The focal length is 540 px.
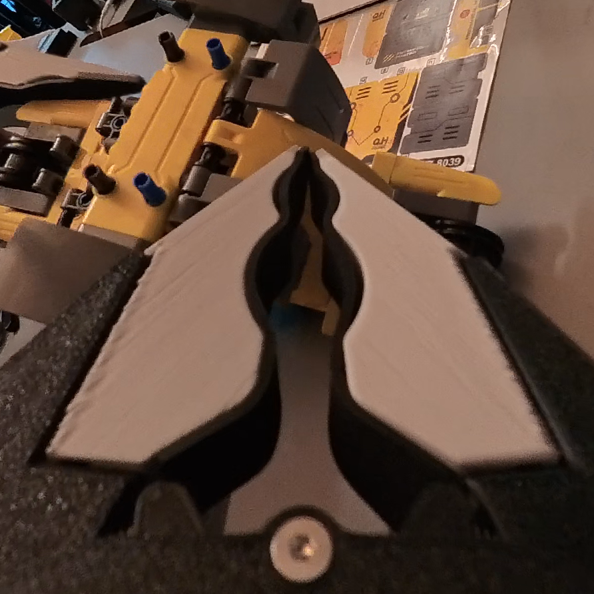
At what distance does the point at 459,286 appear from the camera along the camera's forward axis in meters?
0.09

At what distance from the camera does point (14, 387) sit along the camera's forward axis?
0.252 feet

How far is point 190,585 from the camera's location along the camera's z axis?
55 mm

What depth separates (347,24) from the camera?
0.31m

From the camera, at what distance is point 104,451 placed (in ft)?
0.23

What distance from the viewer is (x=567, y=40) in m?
0.20

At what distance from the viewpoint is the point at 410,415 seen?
0.07 meters
